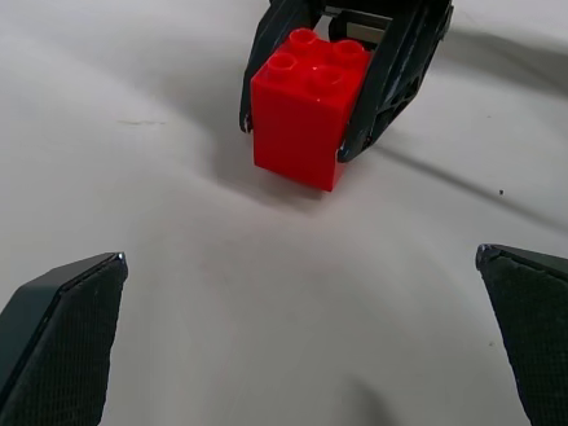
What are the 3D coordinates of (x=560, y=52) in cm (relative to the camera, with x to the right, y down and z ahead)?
(15.8, -9.2, 30.2)

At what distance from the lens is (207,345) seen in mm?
133

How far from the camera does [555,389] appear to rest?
0.253 ft

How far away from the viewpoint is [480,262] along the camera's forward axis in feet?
0.348

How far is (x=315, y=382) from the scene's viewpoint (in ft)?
0.424

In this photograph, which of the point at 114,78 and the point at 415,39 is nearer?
the point at 415,39

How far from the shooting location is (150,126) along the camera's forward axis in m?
0.208

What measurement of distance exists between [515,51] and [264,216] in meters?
0.206

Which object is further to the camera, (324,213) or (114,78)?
(114,78)

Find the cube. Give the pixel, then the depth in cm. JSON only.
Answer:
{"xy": [308, 104], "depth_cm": 15.9}

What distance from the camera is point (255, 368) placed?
0.130 m

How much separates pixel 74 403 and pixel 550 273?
0.075 m

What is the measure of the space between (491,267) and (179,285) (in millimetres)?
86

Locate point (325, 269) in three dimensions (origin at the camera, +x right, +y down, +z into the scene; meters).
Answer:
(0.013, 0.018, 0.159)

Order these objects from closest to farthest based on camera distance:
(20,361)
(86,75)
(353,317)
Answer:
(20,361) → (353,317) → (86,75)

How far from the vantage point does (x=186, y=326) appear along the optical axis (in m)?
0.137

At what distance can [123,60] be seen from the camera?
246 mm

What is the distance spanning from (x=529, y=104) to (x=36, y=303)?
248 millimetres
